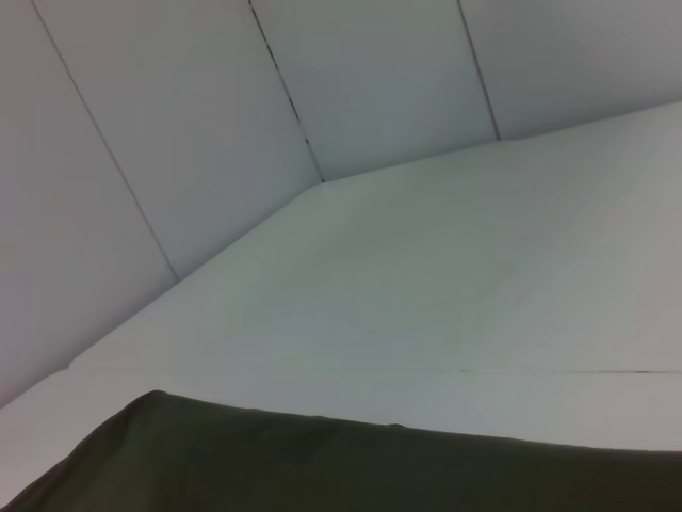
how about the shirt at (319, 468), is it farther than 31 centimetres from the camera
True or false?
true
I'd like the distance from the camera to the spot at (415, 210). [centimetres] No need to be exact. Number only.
86
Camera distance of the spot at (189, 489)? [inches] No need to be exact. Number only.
18
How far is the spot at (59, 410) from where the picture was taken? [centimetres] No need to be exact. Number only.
71
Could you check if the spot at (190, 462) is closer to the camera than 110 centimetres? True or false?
true
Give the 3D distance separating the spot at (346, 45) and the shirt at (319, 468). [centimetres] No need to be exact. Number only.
81
